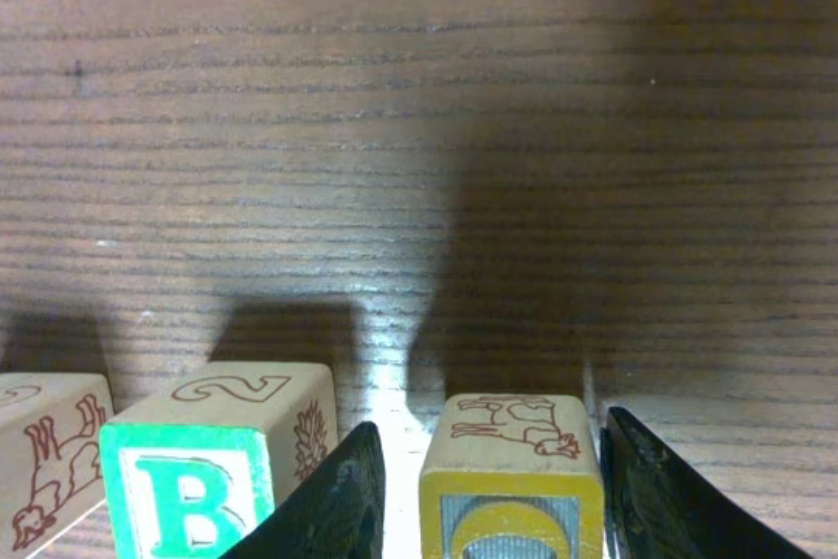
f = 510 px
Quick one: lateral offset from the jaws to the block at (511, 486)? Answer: Right by 0.005 m.
